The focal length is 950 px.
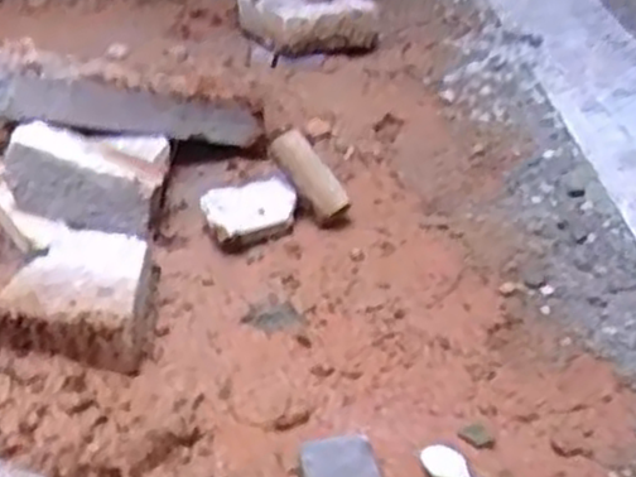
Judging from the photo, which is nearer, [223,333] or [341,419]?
[341,419]

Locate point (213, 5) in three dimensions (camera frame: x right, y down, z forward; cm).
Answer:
(-25.2, -56.4, 231.2)

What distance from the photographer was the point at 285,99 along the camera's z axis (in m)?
1.70

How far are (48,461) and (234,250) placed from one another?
419 mm

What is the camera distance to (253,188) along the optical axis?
1.39 meters

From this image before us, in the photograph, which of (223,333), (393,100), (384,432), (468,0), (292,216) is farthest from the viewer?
(468,0)

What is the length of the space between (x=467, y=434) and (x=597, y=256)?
36.2cm

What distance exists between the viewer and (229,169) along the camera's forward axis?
4.864ft

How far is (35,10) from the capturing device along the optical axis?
228.5 centimetres

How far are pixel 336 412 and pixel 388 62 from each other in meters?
0.95

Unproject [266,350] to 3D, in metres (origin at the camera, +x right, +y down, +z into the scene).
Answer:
(-0.061, 0.133, 1.137)

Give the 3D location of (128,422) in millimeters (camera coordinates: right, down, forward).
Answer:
(-206, 200, 1043)

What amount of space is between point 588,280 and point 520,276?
0.286ft

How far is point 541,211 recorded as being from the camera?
1.36m

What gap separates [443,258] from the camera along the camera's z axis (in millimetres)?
1299

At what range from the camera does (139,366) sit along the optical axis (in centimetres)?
112.1

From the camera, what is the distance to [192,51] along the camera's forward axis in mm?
1971

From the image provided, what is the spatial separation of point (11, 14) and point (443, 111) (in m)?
1.18

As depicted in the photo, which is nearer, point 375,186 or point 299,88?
point 375,186

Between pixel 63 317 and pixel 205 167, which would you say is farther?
pixel 205 167

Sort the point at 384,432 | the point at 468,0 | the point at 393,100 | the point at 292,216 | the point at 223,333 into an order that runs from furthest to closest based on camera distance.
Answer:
the point at 468,0, the point at 393,100, the point at 292,216, the point at 223,333, the point at 384,432

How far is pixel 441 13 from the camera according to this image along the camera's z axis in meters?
2.03

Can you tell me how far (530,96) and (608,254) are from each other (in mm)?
486
